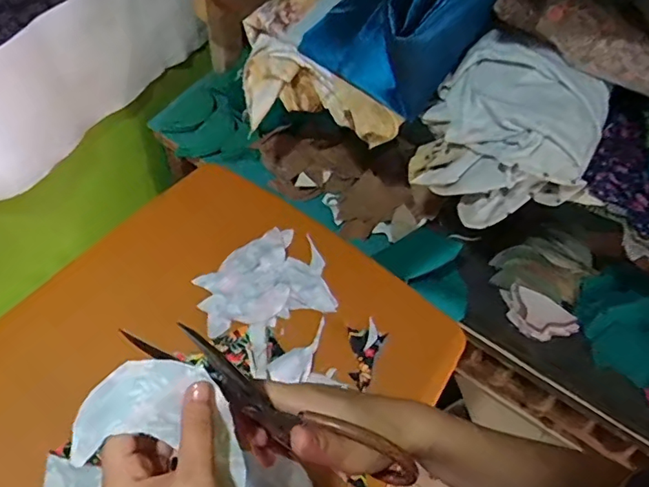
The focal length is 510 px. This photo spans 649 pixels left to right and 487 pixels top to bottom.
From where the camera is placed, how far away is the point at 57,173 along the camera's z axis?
36.99 inches

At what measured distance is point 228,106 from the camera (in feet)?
3.144

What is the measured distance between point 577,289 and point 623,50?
1.197 feet

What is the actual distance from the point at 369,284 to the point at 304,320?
0.100 metres

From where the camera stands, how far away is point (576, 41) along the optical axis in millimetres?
557

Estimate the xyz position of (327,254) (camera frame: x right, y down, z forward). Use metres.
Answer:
(0.003, 0.015, 0.712)

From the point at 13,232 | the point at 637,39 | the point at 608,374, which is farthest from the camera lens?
the point at 13,232

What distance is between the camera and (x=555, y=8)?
536 mm

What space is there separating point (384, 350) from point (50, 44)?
673mm

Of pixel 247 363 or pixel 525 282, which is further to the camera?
pixel 525 282

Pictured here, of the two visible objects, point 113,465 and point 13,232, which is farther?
point 13,232

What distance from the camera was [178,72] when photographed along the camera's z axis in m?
1.056

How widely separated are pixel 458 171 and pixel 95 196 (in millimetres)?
732

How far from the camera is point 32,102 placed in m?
0.768

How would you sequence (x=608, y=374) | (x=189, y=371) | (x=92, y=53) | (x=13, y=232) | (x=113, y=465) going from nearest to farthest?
1. (x=113, y=465)
2. (x=189, y=371)
3. (x=608, y=374)
4. (x=92, y=53)
5. (x=13, y=232)

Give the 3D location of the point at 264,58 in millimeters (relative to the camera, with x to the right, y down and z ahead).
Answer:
(-80, -244, 673)

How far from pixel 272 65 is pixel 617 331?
0.623 metres

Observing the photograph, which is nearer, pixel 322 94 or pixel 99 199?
pixel 322 94

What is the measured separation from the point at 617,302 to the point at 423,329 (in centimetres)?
33.3

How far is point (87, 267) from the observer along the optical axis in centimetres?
89.1

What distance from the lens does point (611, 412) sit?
732 mm

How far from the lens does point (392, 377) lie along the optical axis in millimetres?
634

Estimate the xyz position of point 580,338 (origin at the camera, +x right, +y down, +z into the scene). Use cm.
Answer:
(36.9, 13.8, 76.1)
